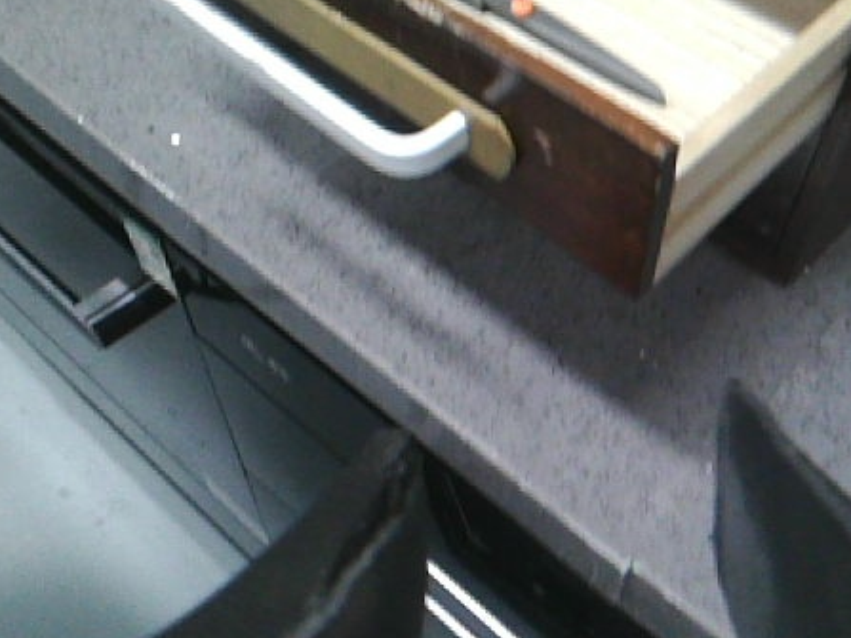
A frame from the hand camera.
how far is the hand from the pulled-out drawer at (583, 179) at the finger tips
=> Estimated at 203 mm.
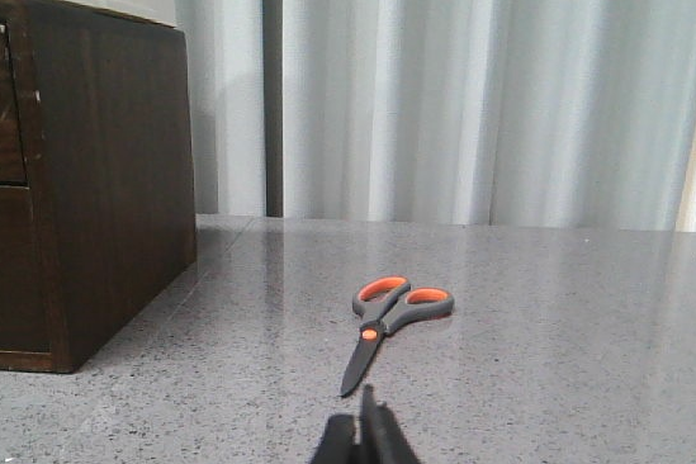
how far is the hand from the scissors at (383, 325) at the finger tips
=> Estimated at 338 mm.
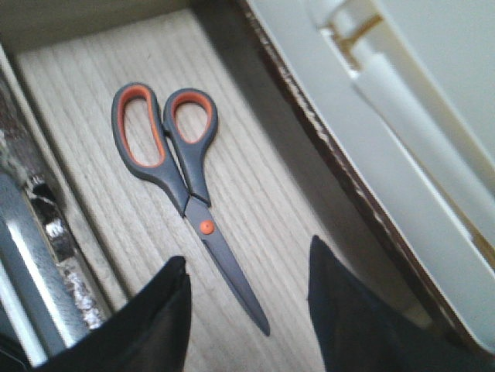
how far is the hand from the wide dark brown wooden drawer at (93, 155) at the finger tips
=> Estimated at 187 mm.
